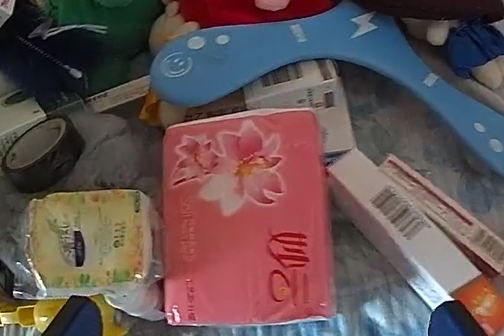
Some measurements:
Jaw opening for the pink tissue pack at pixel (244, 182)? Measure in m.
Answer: 0.089m.
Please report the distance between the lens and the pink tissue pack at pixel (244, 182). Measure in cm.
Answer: 23.6cm.
